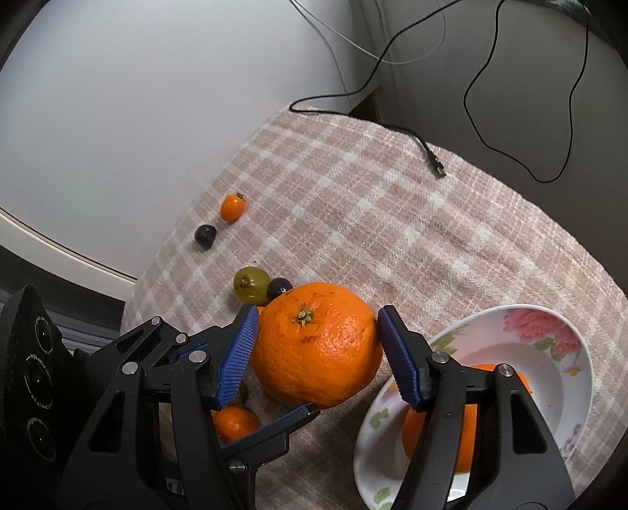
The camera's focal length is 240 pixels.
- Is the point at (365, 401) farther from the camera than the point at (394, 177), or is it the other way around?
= point at (394, 177)
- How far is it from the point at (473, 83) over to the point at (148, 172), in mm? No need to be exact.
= 518
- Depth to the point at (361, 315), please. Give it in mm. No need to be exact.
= 113
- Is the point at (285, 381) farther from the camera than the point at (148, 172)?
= no
